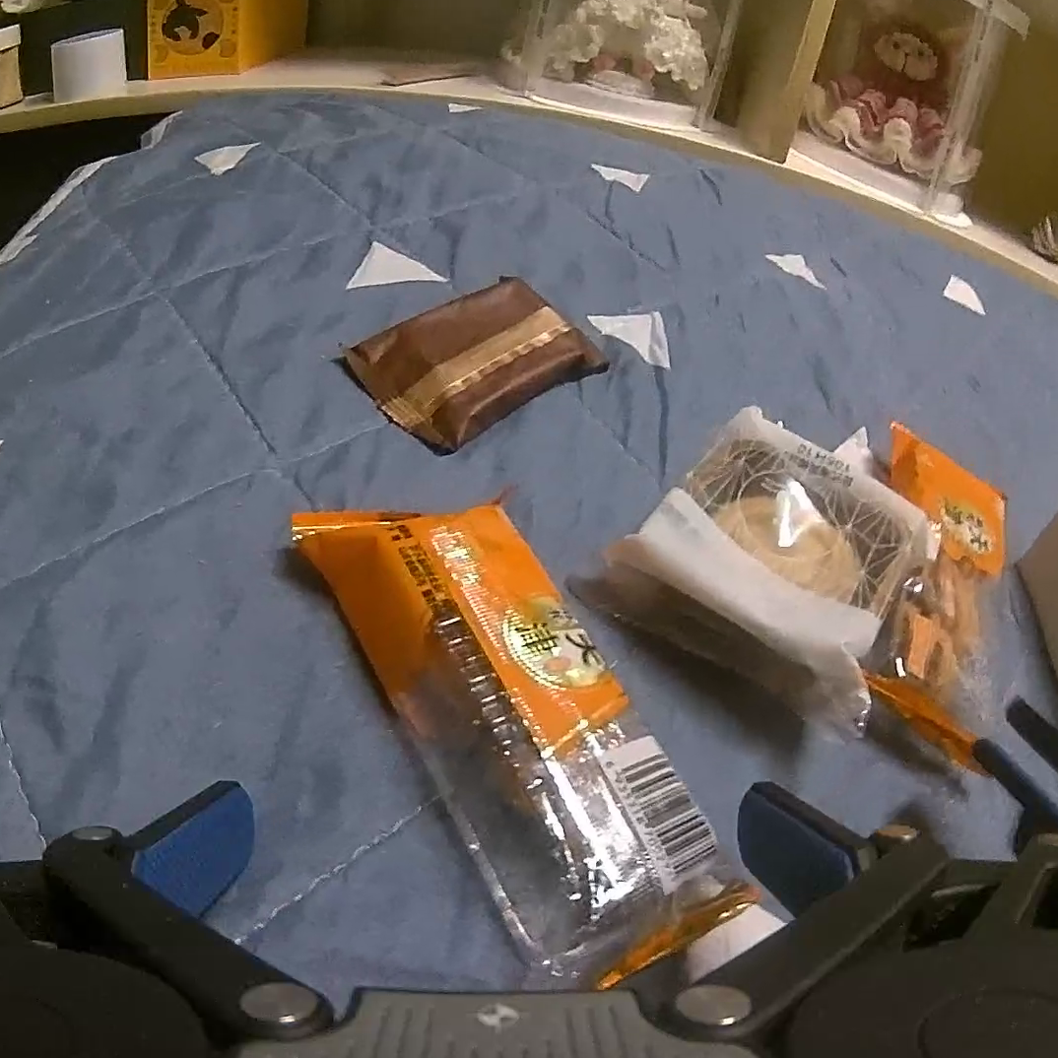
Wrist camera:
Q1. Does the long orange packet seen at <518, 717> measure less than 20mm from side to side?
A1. no

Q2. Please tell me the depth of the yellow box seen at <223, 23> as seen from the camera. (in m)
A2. 0.415m

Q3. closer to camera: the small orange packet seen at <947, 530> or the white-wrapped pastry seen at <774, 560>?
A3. the white-wrapped pastry

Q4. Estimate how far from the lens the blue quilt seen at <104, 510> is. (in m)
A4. 0.177m

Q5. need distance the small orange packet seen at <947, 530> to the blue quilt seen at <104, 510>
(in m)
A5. 0.263m

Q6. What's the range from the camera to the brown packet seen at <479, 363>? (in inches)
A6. 9.1in

